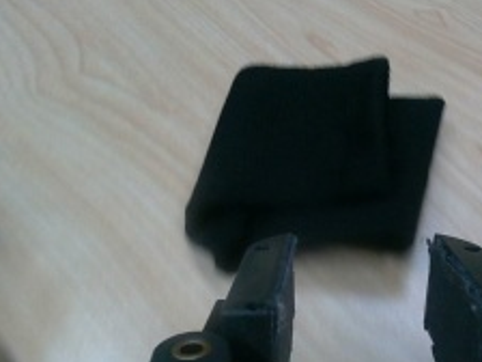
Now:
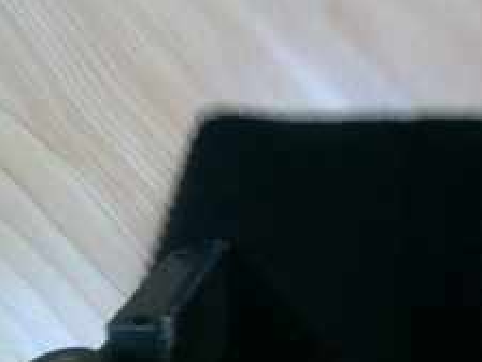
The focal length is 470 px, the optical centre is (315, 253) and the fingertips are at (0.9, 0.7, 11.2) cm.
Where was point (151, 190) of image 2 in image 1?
[207, 123]
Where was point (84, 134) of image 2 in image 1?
[171, 100]
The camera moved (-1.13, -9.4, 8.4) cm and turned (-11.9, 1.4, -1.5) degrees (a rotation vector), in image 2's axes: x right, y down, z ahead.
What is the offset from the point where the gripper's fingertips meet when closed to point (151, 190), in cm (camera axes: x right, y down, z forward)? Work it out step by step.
Match in image 1: (207, 123)
Lens distortion: small
With the camera's turn undone = (207, 123) rotated by (11.9, -1.4, 1.5) degrees = (190, 5)
Disparity in y = 5 - 190 = -185 px
Pixels from centre = 5 - 253 = -248 px
Depth = (focal length * move down - pixels from centre * move ahead) / disparity = (470 * (-9.4) - (-248) * 8.4) / (-185) = (-4418 - (-2083.2)) / (-185) = -2334.8 / (-185) = 12.6 cm
Right of the camera = (x - centre x) * depth / focal length = (151 - 315) * 12.6 / 470 = -4.4 cm
Down from the camera = (y - centre y) * depth / focal length = (190 - 253) * 12.6 / 470 = -1.7 cm
Offset = (right, down, depth) - fingertips = (-4.4, -1.7, 12.6) - (0.9, 0.7, 11.2) = (-5.3, -2.4, 1.4) cm
Would closing now pinch that exact spot? no
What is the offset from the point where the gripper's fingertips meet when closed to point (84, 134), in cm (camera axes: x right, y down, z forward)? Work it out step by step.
Match in image 1: (171, 100)
Lens distortion: small
With the camera's turn undone = (171, 100) rotated by (11.9, -1.4, 1.5) degrees = (149, -24)
Disparity in y = -24 - 134 = -158 px
Pixels from centre = -24 - 253 = -277 px
Depth = (focal length * move down - pixels from centre * move ahead) / disparity = (470 * (-9.4) - (-277) * 8.4) / (-158) = (-4418 - (-2326.8)) / (-158) = -2091.2 / (-158) = 13.2 cm
Right of the camera = (x - centre x) * depth / focal length = (84 - 315) * 13.2 / 470 = -6.5 cm
Down from the camera = (y - centre y) * depth / focal length = (134 - 253) * 13.2 / 470 = -3.3 cm
Offset = (right, down, depth) - fingertips = (-6.5, -3.3, 13.2) - (0.9, 0.7, 11.2) = (-7.4, -4.0, 2.0) cm
Would closing now pinch that exact spot? no
